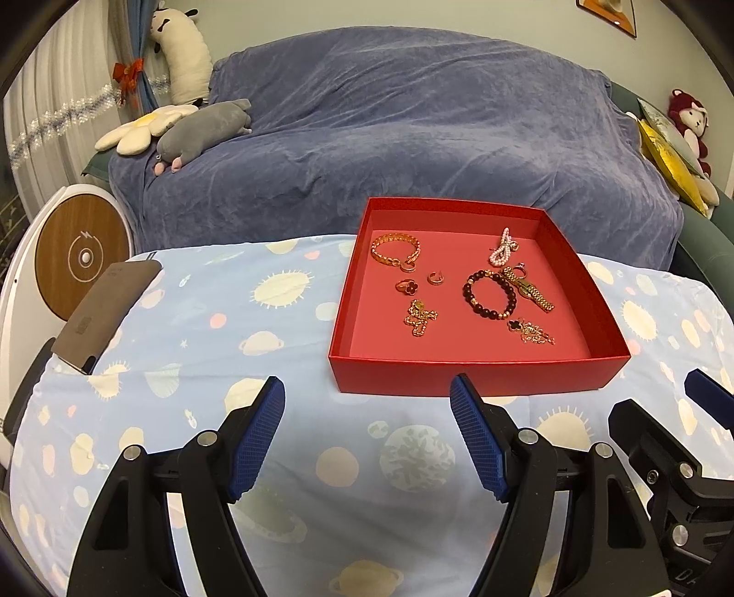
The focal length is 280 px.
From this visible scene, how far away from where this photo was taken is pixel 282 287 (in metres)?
0.30

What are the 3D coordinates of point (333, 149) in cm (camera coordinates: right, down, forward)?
(-9.8, -43.8, 69.6)

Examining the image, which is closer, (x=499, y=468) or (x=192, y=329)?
(x=499, y=468)

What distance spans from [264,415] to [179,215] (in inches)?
38.90

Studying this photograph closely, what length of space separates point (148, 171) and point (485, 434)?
123.9 cm

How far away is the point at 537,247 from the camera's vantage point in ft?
1.09

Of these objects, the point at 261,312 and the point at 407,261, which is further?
the point at 407,261

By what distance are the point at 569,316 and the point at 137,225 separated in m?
1.28

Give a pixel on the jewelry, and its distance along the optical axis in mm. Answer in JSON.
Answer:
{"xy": [486, 294], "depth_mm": 280}

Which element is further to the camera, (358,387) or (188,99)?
(188,99)

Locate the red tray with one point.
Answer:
(477, 381)

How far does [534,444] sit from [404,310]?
0.685 ft

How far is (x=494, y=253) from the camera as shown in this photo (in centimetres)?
31.3

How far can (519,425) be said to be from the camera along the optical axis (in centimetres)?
18.2

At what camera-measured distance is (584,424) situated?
0.17 meters

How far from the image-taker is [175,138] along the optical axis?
715 millimetres

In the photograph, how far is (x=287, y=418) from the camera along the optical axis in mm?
200

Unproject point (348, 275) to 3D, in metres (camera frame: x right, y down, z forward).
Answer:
(-0.017, -0.028, 0.238)

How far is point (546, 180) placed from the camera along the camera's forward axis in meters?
0.62
